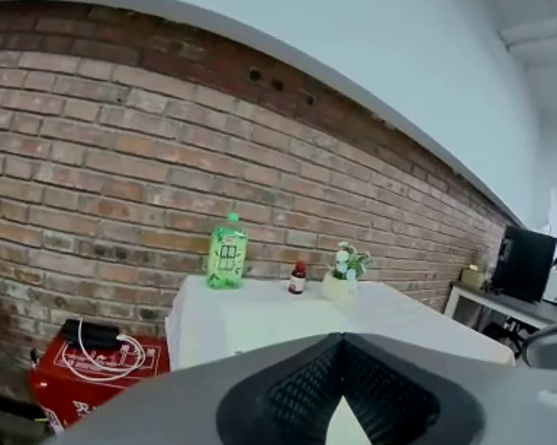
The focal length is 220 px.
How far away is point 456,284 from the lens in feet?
3.826

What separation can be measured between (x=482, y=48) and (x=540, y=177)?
2549 millimetres

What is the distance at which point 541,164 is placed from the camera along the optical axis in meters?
1.637

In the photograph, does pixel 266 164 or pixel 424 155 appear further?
pixel 424 155

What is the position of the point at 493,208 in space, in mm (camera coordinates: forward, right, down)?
(1326, 1866, -151)

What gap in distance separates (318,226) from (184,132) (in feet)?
1.673

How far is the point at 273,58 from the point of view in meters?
0.625

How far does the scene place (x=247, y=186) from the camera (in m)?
0.671

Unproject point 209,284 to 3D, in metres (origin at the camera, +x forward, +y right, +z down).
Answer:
(0.597, -0.190, 0.165)

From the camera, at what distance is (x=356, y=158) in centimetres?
78.0

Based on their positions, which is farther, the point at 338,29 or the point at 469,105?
the point at 469,105

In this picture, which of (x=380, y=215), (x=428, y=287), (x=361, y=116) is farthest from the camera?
(x=428, y=287)

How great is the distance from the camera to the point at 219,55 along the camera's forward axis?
58.0 cm

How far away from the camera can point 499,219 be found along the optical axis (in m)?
1.417

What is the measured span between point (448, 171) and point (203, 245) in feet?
4.251

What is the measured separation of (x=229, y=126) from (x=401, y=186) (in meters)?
0.744

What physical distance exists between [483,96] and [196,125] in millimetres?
1541

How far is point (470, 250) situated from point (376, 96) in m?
1.452

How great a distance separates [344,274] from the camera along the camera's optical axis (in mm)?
596

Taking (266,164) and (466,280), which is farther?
(466,280)

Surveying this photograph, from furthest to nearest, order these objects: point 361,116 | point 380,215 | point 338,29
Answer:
point 380,215 → point 361,116 → point 338,29

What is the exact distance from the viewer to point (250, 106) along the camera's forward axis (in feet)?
2.085

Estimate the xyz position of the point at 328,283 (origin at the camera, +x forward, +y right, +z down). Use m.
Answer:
(0.658, 0.150, 0.192)
